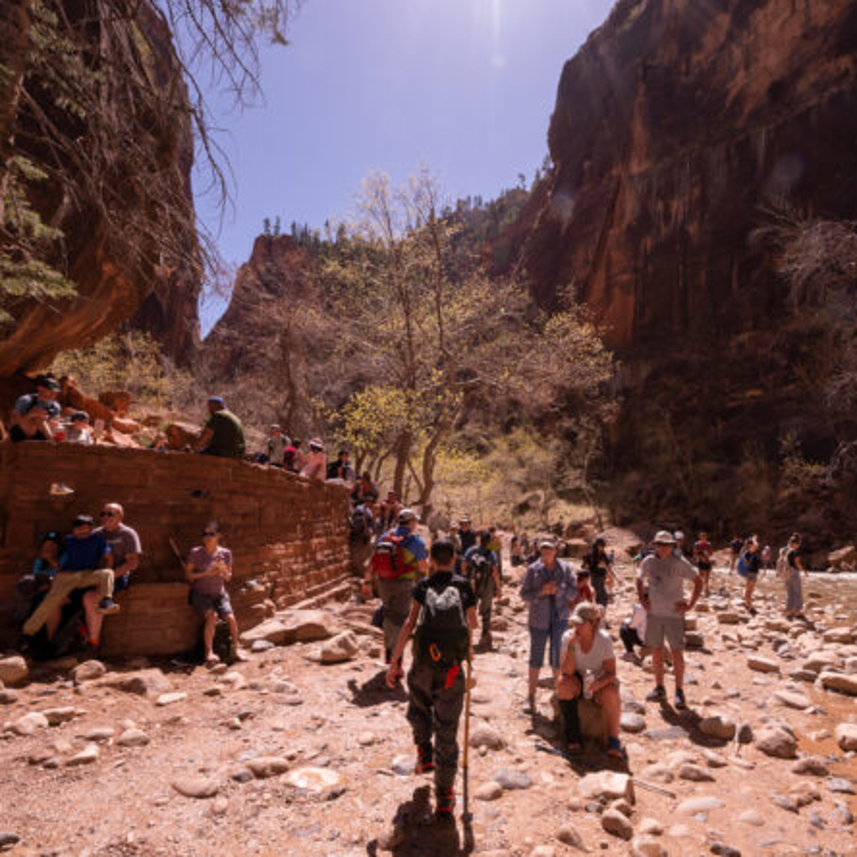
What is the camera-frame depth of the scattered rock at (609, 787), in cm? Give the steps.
Opposite edges: (578, 785), (634, 789)
True span across the line of sight: about 40.4 cm
Apparent span = sqrt((634 - 578)^2 + (789 - 785)^2) = 56 px
Focal length: about 580 px
Distance = focal length * true span / apparent span = 580 * 40.4 / 56 = 418.4 cm
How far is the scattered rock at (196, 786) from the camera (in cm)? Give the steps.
Opposite edges: (171, 786), (221, 786)
True span across the line of sight: about 32.4 cm
Apparent span = 221 - 171 = 50 px
Distance = focal length * true span / apparent span = 580 * 32.4 / 50 = 375.8 cm
